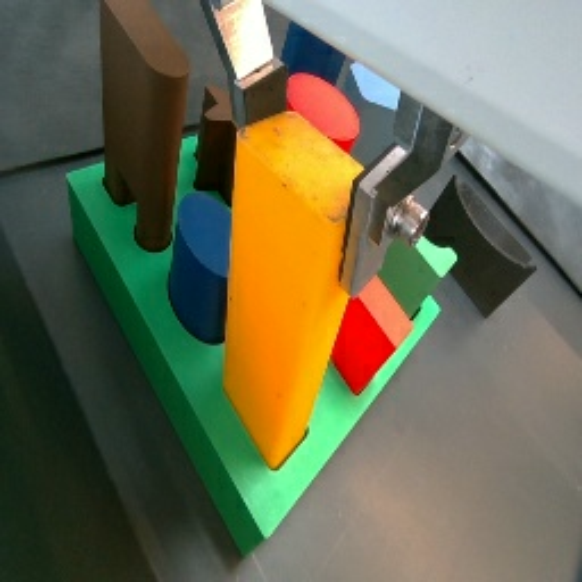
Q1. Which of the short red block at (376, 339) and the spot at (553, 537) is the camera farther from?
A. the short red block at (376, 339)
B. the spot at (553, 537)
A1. B

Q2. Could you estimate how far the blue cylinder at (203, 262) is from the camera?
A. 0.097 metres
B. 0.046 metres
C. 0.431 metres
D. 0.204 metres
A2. D

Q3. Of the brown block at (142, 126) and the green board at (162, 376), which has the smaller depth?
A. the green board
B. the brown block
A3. B

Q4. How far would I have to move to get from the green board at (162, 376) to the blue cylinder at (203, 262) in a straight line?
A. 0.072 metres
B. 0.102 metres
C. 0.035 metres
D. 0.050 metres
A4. A

